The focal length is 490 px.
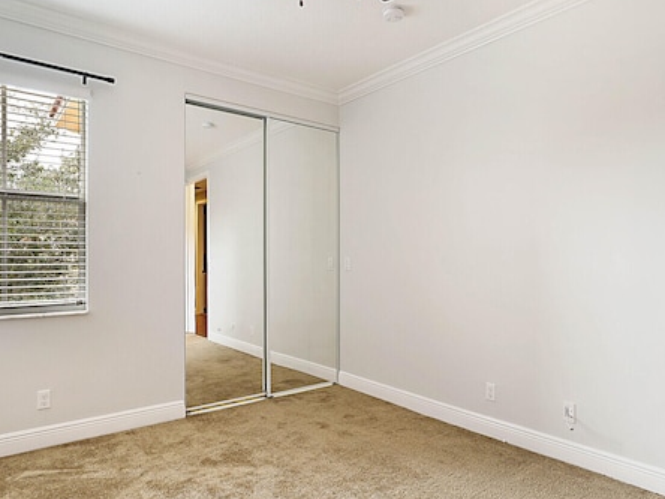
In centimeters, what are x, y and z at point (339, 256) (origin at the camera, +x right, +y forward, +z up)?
(7, 460, -7)

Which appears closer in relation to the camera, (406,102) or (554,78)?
(554,78)

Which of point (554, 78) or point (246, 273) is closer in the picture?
point (554, 78)

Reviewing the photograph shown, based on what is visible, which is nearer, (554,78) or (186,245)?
(554,78)

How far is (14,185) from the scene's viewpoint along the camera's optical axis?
9.88 feet

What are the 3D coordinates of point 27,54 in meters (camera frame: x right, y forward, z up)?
(-1.86, 3.08, 1.19)

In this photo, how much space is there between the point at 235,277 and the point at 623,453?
2957mm

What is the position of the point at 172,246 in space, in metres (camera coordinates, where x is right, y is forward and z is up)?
(-1.16, 3.62, 0.02)

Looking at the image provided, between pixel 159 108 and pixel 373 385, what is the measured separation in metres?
2.75

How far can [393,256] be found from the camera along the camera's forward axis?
402cm

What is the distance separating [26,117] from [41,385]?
64.9 inches

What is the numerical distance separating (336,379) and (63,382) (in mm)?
2249

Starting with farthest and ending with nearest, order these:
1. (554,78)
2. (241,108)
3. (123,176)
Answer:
(241,108) → (123,176) → (554,78)

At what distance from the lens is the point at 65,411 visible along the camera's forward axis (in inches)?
125

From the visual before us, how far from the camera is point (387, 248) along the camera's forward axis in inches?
160

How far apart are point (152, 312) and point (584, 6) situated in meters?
3.33

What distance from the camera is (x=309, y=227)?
14.7ft

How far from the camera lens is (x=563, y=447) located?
9.14 feet

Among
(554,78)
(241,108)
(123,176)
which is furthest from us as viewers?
(241,108)

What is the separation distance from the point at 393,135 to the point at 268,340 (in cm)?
201

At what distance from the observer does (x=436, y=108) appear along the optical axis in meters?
3.65

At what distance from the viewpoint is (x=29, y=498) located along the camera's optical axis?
2434mm

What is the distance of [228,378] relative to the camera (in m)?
4.03
